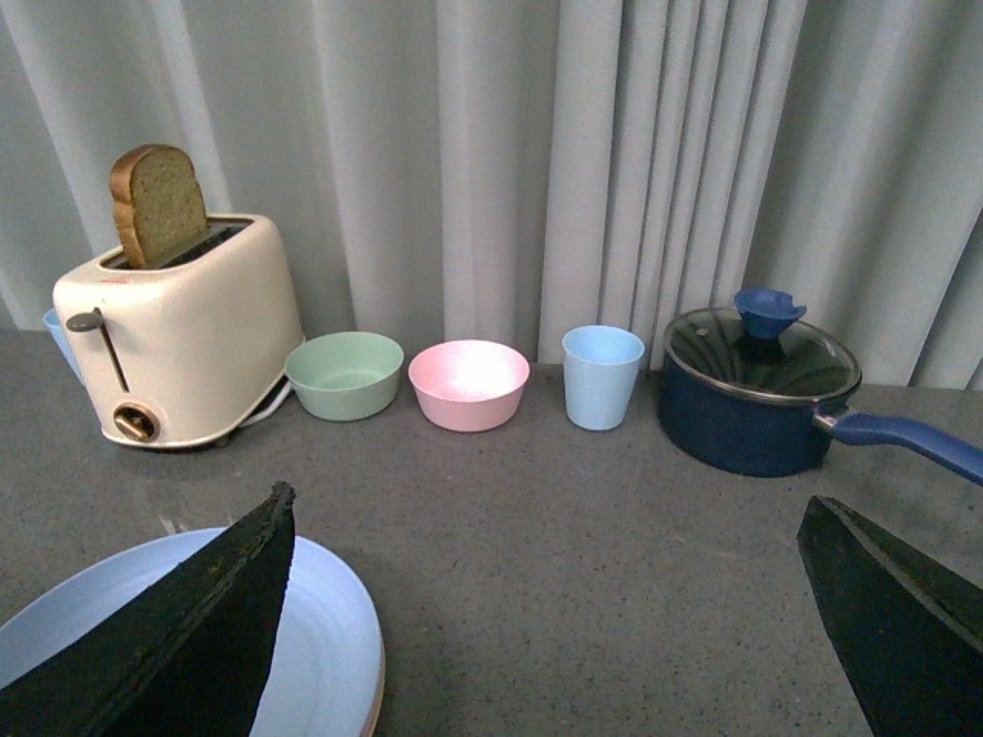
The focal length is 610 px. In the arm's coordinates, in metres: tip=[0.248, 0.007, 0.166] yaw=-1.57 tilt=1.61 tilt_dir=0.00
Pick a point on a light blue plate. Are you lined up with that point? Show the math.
Light blue plate: at (332, 639)
Where the gripper would land if lowered straight down: below the image
Error right in the image ≈ -0.111 m
Error up in the image ≈ 0.171 m
Image right, in the arm's axes = (cos(yaw), sin(yaw)) = (cos(-1.57), sin(-1.57)) = (0.001, -1.000)
Image up, in the arm's axes = (-sin(yaw), cos(yaw)) = (1.000, 0.001)
Move = error right × image right + error up × image up = -0.111 × (0.001, -1.000) + 0.171 × (1.000, 0.001) = (0.171, 0.111) m
Target = tip + move = (0.248, 0.007) + (0.171, 0.111) = (0.419, 0.118) m
Length of the move = √(0.171² + 0.111²) = 0.204 m
Lined up (within 0.02 m)? 0.204 ≥ 0.02, so no
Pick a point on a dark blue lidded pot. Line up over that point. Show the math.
Dark blue lidded pot: at (756, 393)
Where the gripper would land if lowered straight down: below the image
Error right in the image ≈ 0.196 m
Error up in the image ≈ 0.343 m
Image right, in the arm's axes = (cos(yaw), sin(yaw)) = (cos(-1.57), sin(-1.57)) = (0.001, -1.000)
Image up, in the arm's axes = (-sin(yaw), cos(yaw)) = (1.000, 0.001)
Move = error right × image right + error up × image up = 0.196 × (0.001, -1.000) + 0.343 × (1.000, 0.001) = (0.343, -0.196) m
Target = tip + move = (0.248, 0.007) + (0.343, -0.196) = (0.591, -0.189) m
Length of the move = √(0.343² + (-0.196)²) = 0.395 m
Already lined up (within 0.02 m)? 0.395 ≥ 0.02, so no
